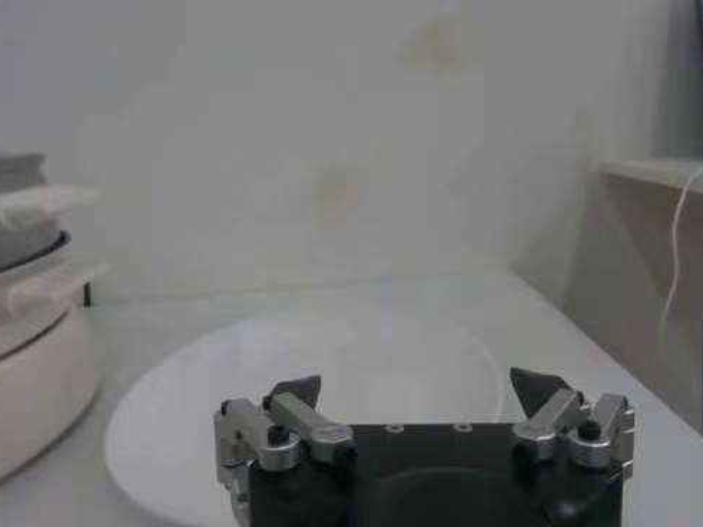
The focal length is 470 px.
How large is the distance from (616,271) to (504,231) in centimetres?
20.4

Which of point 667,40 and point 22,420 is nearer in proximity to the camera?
point 22,420

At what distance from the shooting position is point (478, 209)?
2.246 feet

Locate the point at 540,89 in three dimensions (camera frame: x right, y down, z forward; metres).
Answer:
(0.266, -0.245, 0.644)

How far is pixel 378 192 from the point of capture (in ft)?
2.21

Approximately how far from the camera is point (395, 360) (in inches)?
18.53

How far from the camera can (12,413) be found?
1.183 feet

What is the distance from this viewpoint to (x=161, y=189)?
0.66 m

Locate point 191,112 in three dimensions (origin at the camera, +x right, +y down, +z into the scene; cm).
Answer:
(-20.6, -19.6, 63.7)

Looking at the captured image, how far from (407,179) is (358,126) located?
9.9cm

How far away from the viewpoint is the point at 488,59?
0.63 m

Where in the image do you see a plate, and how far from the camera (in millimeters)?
(221, 388), 447 millimeters

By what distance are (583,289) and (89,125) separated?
0.74 metres

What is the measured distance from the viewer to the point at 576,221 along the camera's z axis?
0.69 meters

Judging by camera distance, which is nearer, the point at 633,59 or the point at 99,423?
the point at 99,423

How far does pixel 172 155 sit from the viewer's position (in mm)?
650

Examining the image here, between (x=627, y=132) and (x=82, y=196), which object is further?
(x=627, y=132)

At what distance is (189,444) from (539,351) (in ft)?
1.09
